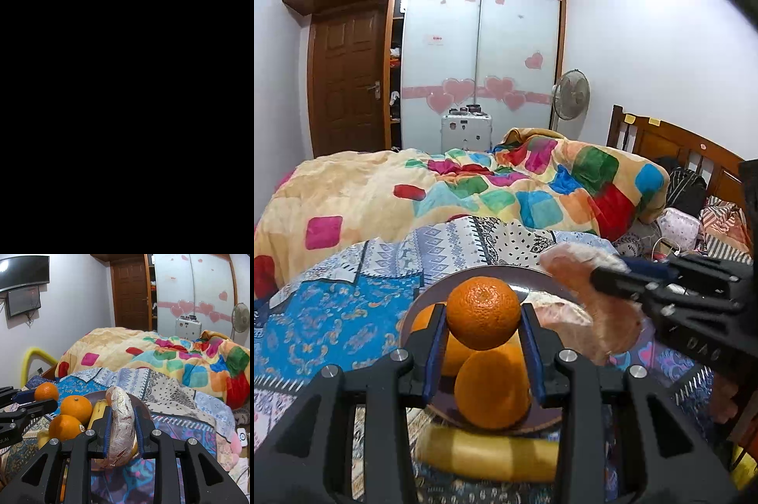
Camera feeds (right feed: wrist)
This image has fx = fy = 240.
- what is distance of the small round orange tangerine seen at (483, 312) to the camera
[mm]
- 101 mm.
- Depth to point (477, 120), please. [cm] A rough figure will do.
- 148 cm.
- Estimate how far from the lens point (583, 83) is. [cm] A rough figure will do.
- 142 cm.
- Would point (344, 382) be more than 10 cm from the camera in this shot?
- No.
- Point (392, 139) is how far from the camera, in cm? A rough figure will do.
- 166 cm.
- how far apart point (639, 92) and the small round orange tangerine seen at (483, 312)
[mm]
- 1756 mm.
